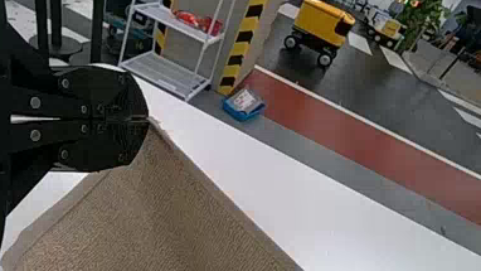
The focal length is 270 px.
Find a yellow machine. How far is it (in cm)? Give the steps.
Position in the image: (322, 25)
Edges: (295, 20), (342, 45)
Size in pixels = √((342 - 295)² + (45 - 20)²) = 53 px
Actual size ≈ 71.1 cm
Depth = focal length × actual size / size in pixels = 270 × 71.1 / 53 = 362.2 cm
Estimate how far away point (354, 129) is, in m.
2.558
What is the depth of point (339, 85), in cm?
346.8
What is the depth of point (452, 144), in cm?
314.7
